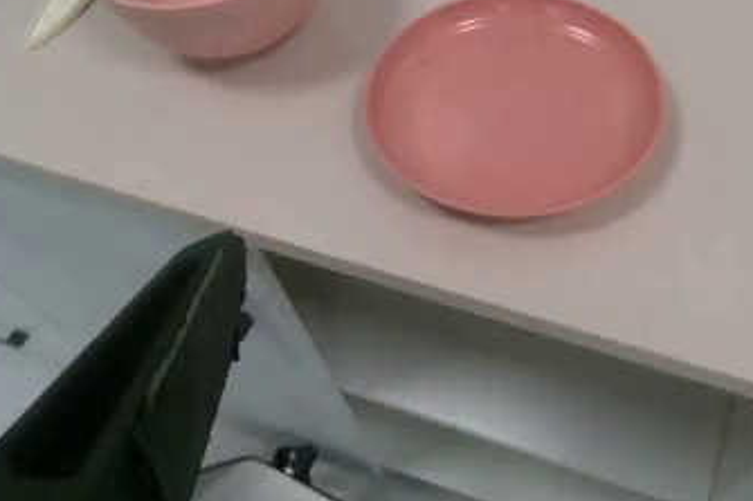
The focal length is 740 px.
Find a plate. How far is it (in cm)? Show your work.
Position in the image: (515, 99)
Endpoints: (365, 106), (666, 106)
Span in pixels = 666 - 365 = 301 px
True span: about 17.3 cm
Distance = focal length * true span / span in pixels = 740 * 17.3 / 301 = 42.5 cm
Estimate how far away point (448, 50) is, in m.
0.458
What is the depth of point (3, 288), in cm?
85.5
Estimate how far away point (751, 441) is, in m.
0.593
